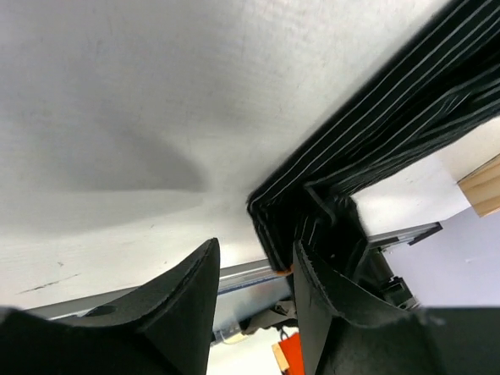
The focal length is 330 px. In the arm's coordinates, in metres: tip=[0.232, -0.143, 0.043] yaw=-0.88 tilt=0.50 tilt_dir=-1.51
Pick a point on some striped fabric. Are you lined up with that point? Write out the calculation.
Striped fabric: at (470, 67)
Where the gripper would land: (231, 183)
Gap right in the picture ~ 0.103 m
Gap up in the picture ~ 0.045 m
Picture right, in the arm's axes = (cos(yaw), sin(yaw)) = (cos(-0.88), sin(-0.88)) = (0.637, -0.771)
Picture up, in the arm's axes = (-sin(yaw), cos(yaw)) = (0.771, 0.637)
Move = gap right * picture right + gap up * picture up = 0.103 * (0.637, -0.771) + 0.045 * (0.771, 0.637) = (0.100, -0.051) m
New position = tip + move = (0.232, -0.143) + (0.100, -0.051) = (0.332, -0.194) m
Length of the move = sqrt(0.100**2 + (-0.051)**2) = 0.112 m
Lined up (within 0.02 m)? 0.112 >= 0.02, so no
